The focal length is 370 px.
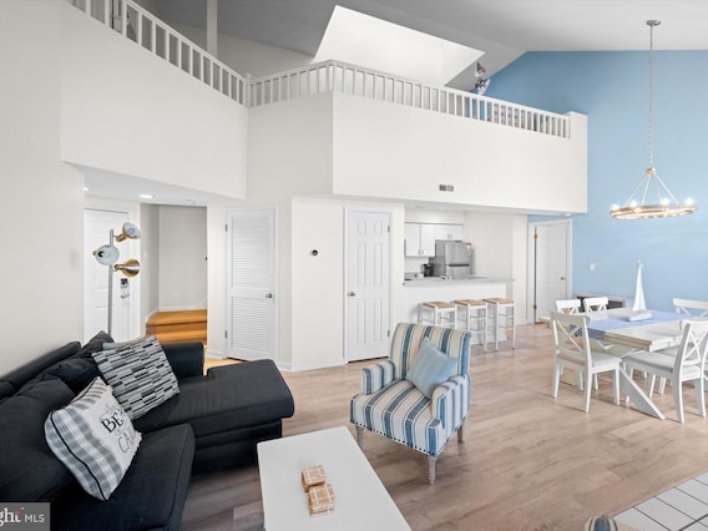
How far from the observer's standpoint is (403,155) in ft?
15.6

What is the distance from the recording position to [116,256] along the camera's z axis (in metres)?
3.23

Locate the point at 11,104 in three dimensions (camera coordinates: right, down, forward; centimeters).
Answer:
(-201, -95, 220)

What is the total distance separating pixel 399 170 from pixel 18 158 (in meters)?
3.66

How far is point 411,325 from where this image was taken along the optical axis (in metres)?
3.05

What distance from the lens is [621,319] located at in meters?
3.95

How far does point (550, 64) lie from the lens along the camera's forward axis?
257 inches

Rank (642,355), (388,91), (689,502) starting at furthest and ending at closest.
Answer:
(388,91) → (642,355) → (689,502)

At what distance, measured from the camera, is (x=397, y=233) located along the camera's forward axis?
522 centimetres

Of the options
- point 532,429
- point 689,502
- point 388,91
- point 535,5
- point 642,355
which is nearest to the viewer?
point 689,502

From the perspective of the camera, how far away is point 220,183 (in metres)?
4.42

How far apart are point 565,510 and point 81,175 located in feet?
13.5

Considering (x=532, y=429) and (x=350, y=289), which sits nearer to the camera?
(x=532, y=429)

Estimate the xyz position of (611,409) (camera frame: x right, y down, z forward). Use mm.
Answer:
(2464, 1377, 3434)

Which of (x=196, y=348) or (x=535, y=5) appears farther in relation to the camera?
(x=535, y=5)

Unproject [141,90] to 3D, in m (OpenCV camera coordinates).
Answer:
(-1.90, -1.57, 3.32)

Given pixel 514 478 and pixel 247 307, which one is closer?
pixel 514 478

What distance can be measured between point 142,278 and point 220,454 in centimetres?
408

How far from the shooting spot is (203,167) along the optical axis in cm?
414

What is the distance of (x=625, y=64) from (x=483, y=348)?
4803mm

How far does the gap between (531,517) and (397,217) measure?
151 inches

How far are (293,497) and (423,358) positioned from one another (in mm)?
1418

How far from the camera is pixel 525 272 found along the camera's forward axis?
7368 millimetres
